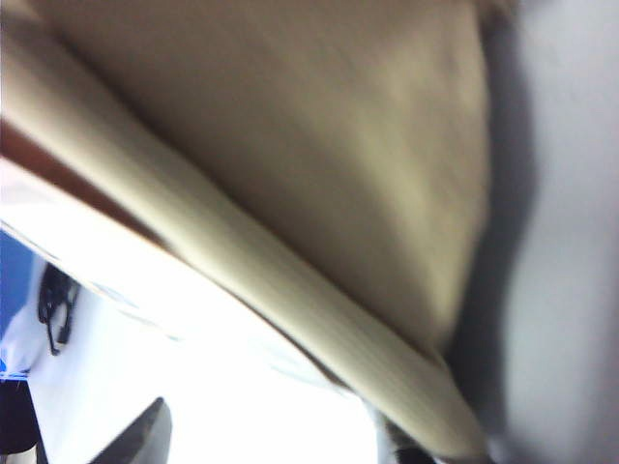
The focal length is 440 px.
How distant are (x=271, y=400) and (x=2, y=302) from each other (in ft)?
1.795

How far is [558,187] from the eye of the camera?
0.108 meters

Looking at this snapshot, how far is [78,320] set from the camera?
437 millimetres

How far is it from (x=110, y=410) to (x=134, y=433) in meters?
0.255

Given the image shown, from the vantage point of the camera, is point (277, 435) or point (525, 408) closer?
point (525, 408)

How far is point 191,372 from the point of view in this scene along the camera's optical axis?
0.747 ft

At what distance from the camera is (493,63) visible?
0.430ft

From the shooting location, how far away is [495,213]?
0.118m

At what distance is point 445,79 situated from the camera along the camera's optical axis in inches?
4.86

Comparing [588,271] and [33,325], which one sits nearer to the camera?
[588,271]

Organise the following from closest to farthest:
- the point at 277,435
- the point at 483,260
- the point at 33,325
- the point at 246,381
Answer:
the point at 483,260
the point at 277,435
the point at 246,381
the point at 33,325

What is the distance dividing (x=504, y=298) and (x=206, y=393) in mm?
154

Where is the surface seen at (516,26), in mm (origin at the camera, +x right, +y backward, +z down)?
(59, -129, -59)

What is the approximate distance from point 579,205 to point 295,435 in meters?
0.116

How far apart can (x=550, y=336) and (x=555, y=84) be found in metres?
0.065

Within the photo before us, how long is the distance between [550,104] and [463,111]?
2.1cm

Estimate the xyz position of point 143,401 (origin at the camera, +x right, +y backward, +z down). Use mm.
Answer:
(-103, -266, 103)

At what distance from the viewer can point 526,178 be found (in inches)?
4.51

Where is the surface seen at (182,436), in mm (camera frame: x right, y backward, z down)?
(-65, -218, 101)

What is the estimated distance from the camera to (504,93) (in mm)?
126

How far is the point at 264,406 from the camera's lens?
173 millimetres

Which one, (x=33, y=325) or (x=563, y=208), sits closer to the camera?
(x=563, y=208)

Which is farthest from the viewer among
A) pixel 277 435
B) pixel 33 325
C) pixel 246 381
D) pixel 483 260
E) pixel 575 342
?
pixel 33 325
